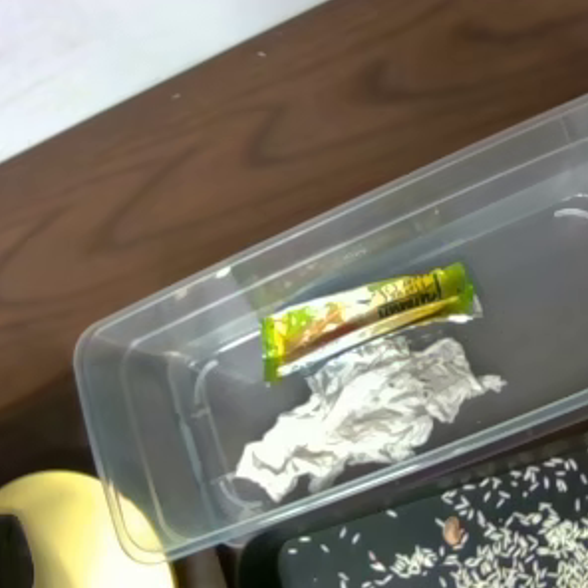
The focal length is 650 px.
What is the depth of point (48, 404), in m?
0.472
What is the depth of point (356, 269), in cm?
40.9
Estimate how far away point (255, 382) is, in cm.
42.0
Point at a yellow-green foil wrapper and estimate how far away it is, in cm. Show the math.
Location: (326, 324)
Endpoints: (262, 350), (470, 282)
Apparent span = √((470 − 262)² + (350 − 282)²) = 219 px
Physical span ≈ 13.3 cm
Distance from the camera = focal length × physical span / apparent span = 650 × 13.3 / 219 = 39.5 cm
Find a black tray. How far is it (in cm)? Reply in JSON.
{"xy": [291, 581], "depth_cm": 40.0}
